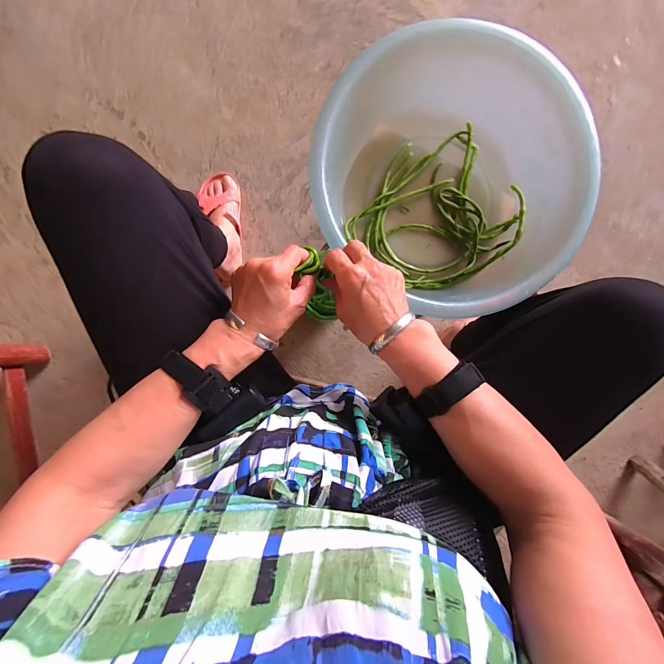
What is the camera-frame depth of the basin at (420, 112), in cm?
43.2
